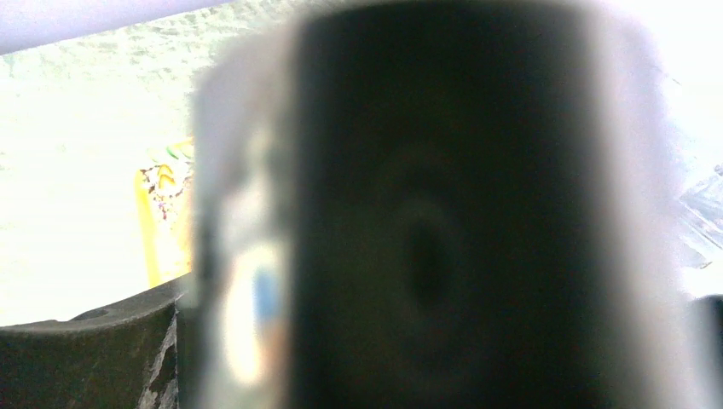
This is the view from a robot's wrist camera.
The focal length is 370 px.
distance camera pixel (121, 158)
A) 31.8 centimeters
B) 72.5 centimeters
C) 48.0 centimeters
A
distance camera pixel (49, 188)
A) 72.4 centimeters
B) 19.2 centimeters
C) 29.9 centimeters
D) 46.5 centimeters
C
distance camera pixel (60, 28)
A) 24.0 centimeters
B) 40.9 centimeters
B
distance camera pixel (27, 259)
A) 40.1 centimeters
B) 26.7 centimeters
B
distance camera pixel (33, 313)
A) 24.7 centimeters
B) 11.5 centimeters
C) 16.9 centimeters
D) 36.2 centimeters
A
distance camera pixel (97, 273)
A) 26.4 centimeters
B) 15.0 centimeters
A
